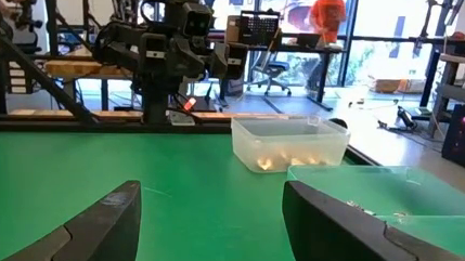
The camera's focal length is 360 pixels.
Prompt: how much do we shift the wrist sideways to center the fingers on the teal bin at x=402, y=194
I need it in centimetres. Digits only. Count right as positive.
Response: 27

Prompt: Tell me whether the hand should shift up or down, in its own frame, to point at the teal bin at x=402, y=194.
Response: down

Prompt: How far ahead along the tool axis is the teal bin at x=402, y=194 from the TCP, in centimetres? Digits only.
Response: 31

